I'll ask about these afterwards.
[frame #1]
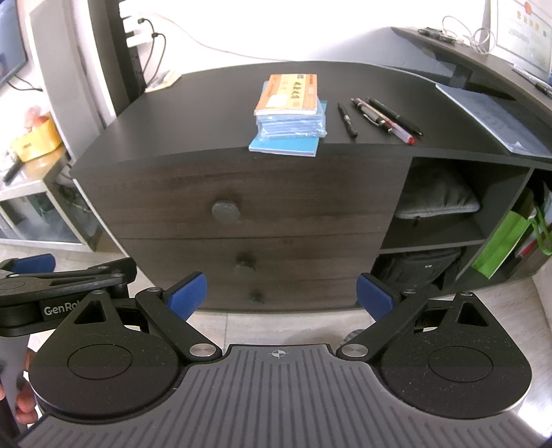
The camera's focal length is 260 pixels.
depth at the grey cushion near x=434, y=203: 524 mm
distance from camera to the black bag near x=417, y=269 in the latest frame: 594 mm
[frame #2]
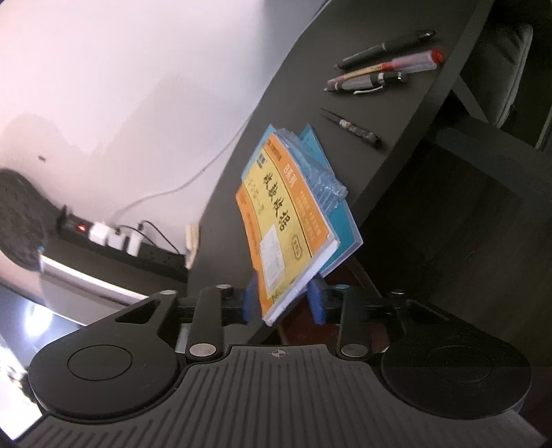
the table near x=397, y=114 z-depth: 145 mm
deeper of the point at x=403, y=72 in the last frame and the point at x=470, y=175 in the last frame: The point at x=470, y=175 in the last frame
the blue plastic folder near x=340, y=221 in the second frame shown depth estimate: 162 mm
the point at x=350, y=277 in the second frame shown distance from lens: 297 mm
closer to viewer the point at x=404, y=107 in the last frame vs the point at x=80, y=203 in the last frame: The point at x=404, y=107 in the last frame
